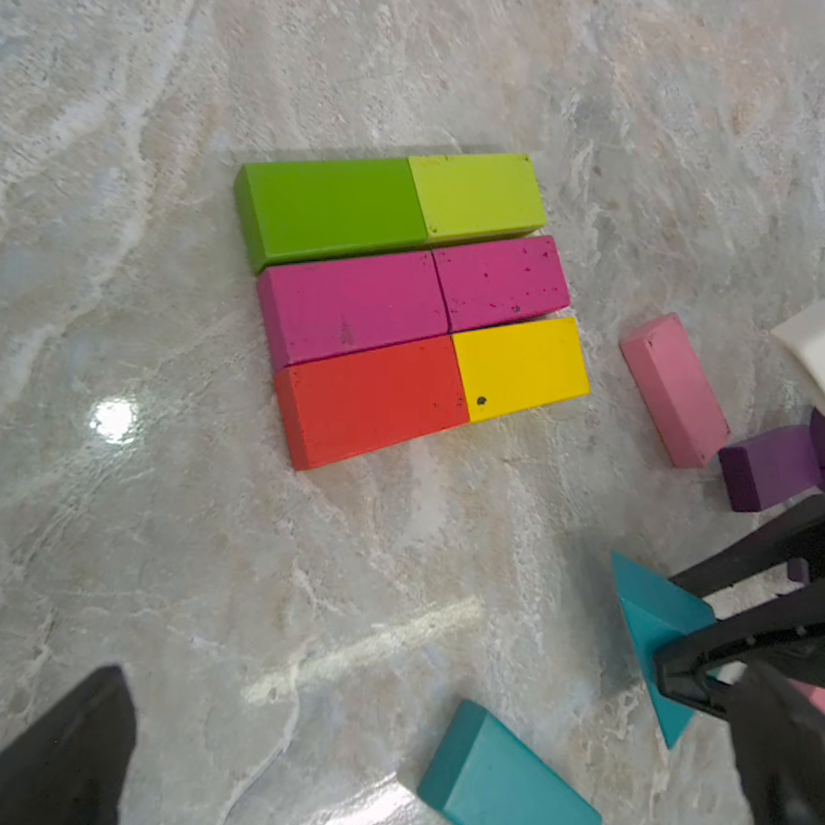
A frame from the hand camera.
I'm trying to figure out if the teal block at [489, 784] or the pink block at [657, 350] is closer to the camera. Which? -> the teal block
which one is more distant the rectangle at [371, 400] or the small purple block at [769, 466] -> the small purple block
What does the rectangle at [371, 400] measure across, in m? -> 0.029 m
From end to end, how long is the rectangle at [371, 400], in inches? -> 2.4 in
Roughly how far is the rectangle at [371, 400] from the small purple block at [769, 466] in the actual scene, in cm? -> 21.0 cm
